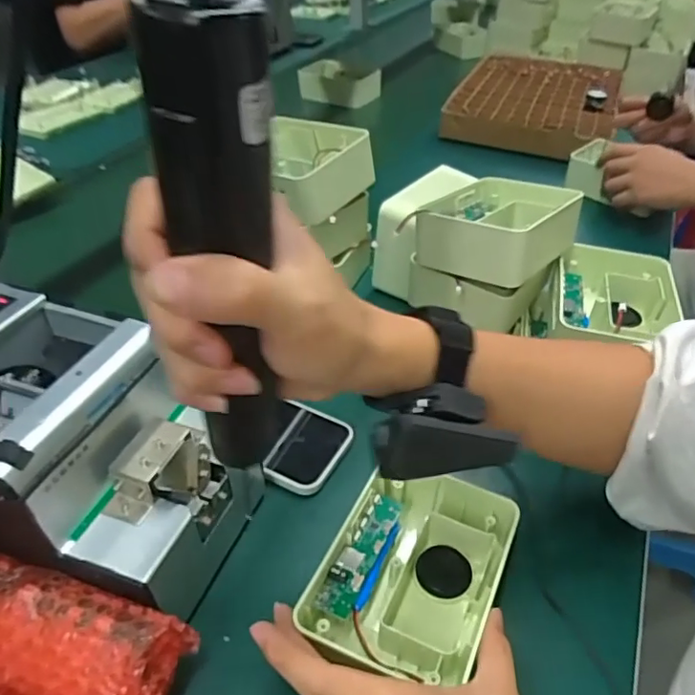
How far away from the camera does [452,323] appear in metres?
0.283

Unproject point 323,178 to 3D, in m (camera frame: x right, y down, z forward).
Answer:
(-0.016, -0.150, 0.532)

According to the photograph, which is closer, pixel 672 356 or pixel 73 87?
pixel 672 356

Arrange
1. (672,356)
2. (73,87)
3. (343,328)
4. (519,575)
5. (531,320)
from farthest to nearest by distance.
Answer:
1. (73,87)
2. (531,320)
3. (519,575)
4. (672,356)
5. (343,328)

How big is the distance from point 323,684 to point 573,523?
0.231 m

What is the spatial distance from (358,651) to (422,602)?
0.057 meters

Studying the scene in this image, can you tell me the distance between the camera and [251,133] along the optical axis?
17.8cm

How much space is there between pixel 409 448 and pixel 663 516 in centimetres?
21.8

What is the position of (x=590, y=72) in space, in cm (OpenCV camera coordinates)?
(51.2, -55.8, 116.8)

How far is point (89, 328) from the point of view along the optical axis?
0.370 m

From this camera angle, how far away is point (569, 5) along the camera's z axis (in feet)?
4.203

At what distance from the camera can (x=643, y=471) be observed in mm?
334

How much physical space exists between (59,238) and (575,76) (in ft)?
3.280

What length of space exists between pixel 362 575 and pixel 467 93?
939 mm

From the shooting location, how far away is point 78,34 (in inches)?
56.73

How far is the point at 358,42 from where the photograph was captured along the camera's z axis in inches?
63.75

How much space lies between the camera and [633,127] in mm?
818

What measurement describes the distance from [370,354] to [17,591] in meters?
0.226

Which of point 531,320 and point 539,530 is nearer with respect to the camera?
point 539,530

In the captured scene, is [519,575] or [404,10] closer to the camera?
[519,575]

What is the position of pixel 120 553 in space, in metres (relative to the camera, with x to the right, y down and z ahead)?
(-0.121, 0.115, 0.307)

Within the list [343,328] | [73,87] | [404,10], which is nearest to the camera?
[343,328]

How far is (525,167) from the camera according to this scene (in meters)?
0.950
